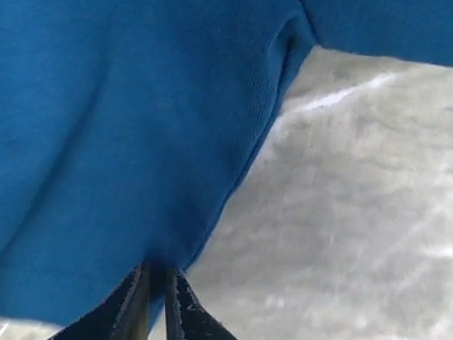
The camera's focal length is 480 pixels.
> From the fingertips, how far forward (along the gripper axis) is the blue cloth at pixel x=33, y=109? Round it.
0.03 m.
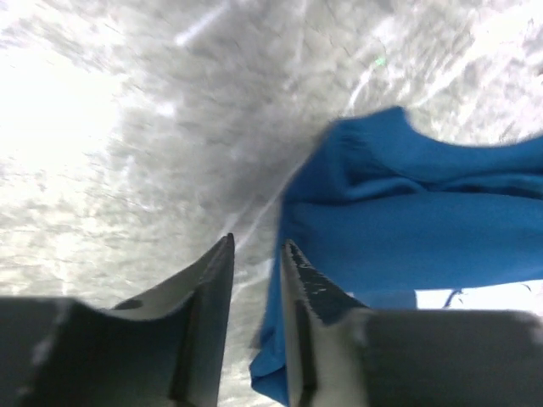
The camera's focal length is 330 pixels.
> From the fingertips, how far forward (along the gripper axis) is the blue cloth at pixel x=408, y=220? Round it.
0.03 m.
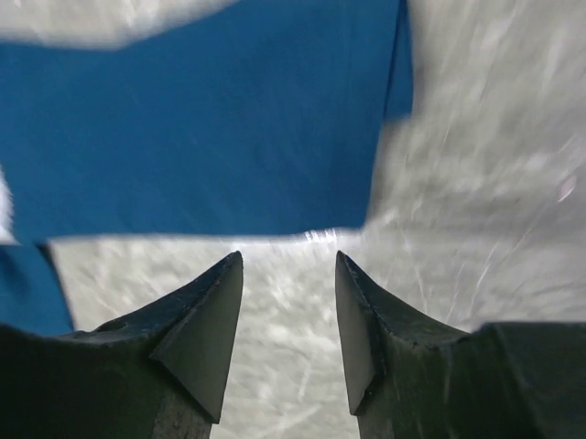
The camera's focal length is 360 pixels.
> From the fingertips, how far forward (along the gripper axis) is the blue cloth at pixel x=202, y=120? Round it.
0.11 m.
